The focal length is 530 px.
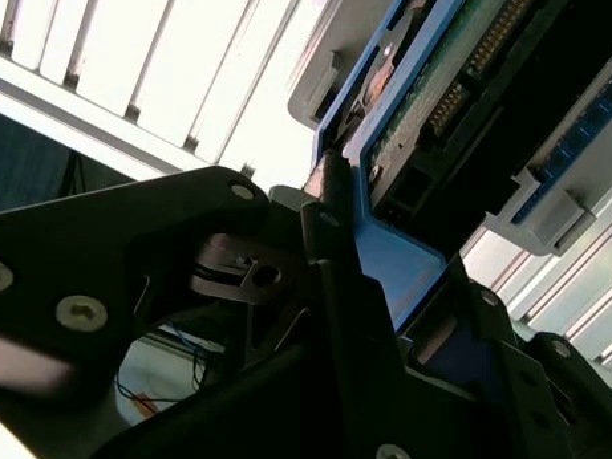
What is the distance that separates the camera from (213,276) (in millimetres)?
110

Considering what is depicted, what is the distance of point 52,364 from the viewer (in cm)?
6.5

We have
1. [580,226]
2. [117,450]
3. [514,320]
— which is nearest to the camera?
[117,450]

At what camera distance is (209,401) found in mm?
70

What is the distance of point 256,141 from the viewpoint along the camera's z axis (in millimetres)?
344

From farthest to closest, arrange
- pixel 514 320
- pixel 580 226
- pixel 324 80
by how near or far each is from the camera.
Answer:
pixel 514 320 → pixel 580 226 → pixel 324 80

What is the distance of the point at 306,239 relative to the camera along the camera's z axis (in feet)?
0.353

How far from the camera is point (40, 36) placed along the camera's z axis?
32.3 centimetres

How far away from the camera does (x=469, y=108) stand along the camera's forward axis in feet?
0.384

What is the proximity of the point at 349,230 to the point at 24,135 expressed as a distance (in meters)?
1.332

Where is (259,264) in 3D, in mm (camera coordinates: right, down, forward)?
(-9, 7, 110)

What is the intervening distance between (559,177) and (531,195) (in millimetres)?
20

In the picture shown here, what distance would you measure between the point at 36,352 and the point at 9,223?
2.5 cm

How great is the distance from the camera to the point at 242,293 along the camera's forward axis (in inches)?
4.41

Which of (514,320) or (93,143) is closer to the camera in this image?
(93,143)

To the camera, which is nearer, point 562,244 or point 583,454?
point 583,454

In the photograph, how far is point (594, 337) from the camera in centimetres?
39.6

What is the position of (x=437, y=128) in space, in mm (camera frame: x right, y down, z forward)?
(31, -24, 122)

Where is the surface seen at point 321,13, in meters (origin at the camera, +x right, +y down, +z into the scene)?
(0.009, -0.123, 0.303)

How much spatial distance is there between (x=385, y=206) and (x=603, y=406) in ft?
0.213

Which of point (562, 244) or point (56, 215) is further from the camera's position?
point (562, 244)

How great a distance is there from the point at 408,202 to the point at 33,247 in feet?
0.270
